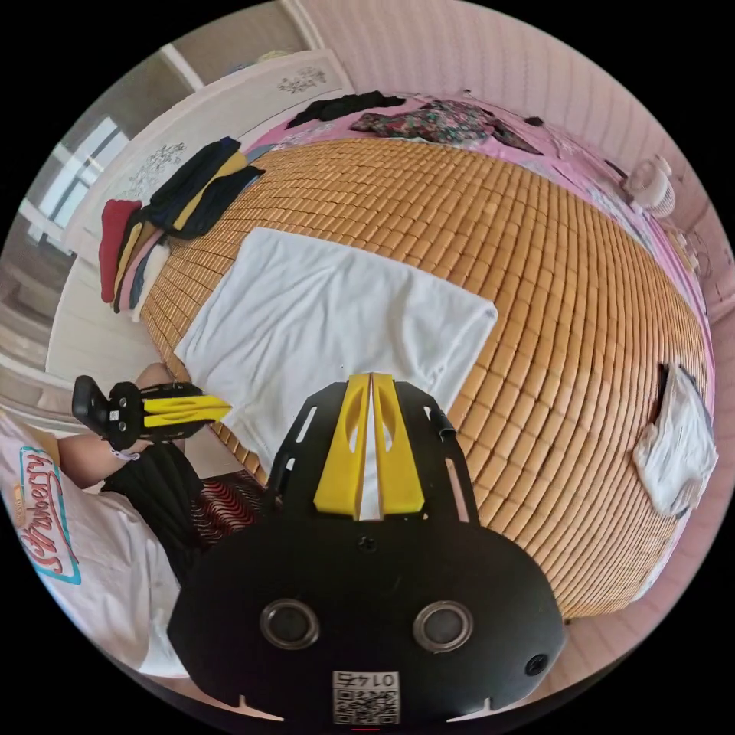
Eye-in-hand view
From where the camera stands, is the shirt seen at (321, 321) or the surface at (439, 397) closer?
surface at (439, 397)
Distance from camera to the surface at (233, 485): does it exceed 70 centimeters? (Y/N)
N
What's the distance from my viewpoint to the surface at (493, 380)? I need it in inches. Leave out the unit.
9.2
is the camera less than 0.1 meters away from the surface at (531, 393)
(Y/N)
N
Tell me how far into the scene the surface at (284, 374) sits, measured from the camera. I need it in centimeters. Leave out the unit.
29.5
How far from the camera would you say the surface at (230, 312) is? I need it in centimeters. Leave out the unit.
34.7
